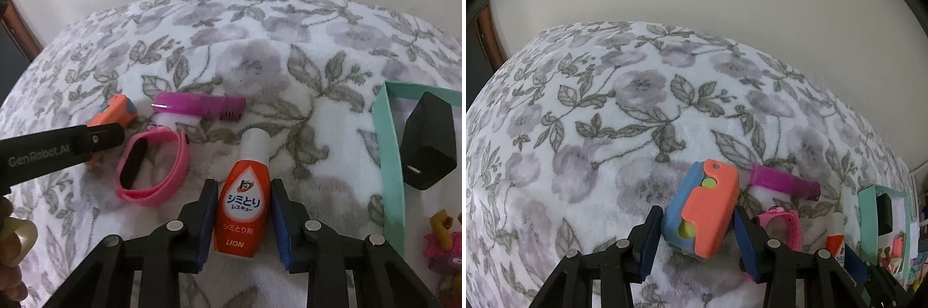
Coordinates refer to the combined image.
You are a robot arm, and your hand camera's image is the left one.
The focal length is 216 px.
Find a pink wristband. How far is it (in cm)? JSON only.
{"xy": [153, 162], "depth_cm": 15.2}
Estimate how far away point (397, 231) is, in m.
0.08
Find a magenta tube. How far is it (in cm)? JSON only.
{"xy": [199, 104], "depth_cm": 16.3}
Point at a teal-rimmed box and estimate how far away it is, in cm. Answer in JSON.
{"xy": [391, 148], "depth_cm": 10.4}
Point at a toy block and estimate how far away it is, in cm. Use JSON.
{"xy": [116, 108], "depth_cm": 15.6}
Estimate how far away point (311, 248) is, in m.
0.07
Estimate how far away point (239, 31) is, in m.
0.23
